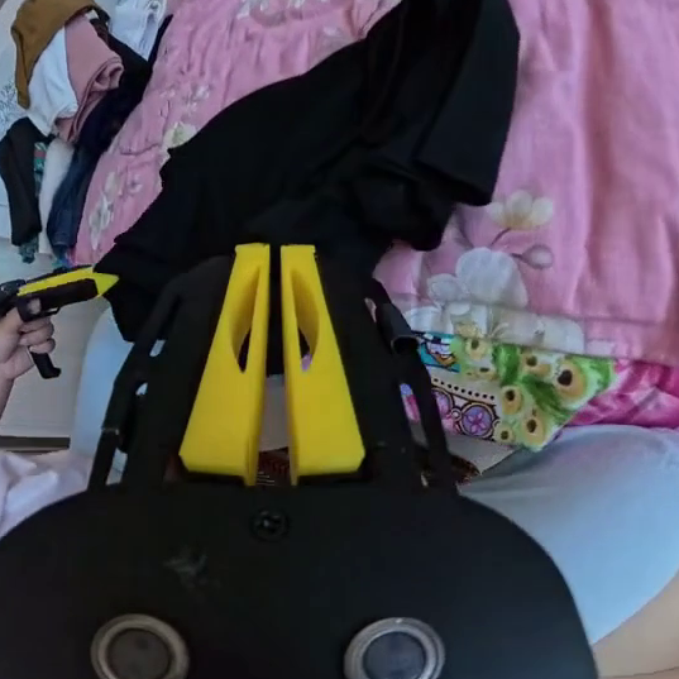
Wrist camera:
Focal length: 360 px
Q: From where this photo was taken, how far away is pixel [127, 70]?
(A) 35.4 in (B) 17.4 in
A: B
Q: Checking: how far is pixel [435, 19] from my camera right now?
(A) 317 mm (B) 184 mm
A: B
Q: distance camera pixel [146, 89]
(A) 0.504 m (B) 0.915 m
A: A
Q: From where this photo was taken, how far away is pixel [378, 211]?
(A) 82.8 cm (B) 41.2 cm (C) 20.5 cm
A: C
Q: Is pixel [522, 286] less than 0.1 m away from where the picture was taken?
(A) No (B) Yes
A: A
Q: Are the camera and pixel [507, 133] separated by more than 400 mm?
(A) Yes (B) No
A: B
